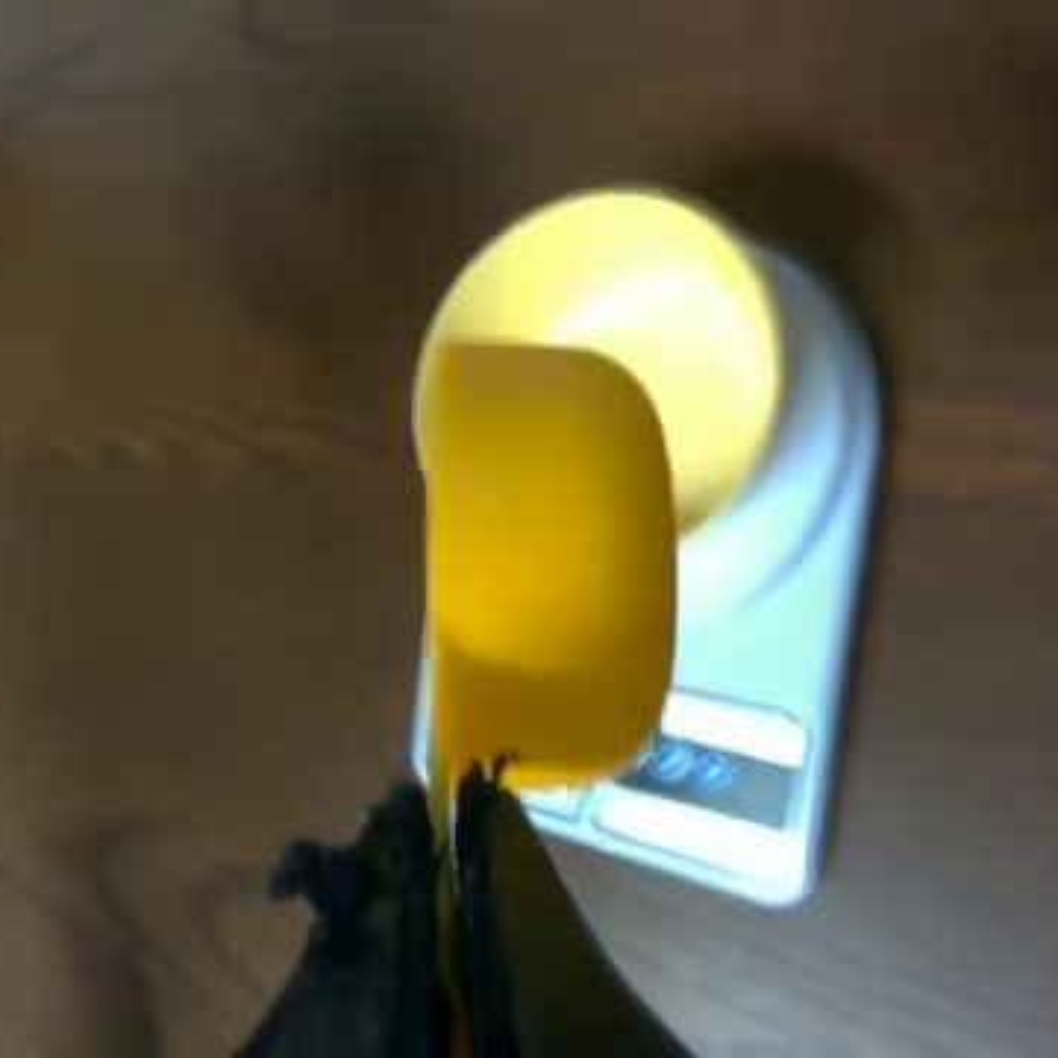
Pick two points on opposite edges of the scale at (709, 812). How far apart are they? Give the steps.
Actual span ≈ 18.4 cm
Edges: (657, 868), (868, 354)
Apparent span = √((868 - 657)² + (868 - 354)²) = 556 px
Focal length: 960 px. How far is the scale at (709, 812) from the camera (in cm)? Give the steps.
Depth = focal length · actual span / apparent span = 960 · 18.4 / 556 = 31.8 cm
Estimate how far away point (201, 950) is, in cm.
45.7
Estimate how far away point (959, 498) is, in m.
0.299
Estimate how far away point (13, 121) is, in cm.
66.2
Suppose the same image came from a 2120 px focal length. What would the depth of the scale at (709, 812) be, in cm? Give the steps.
Depth = focal length · actual span / apparent span = 2120 · 18.4 / 556 = 70.2 cm
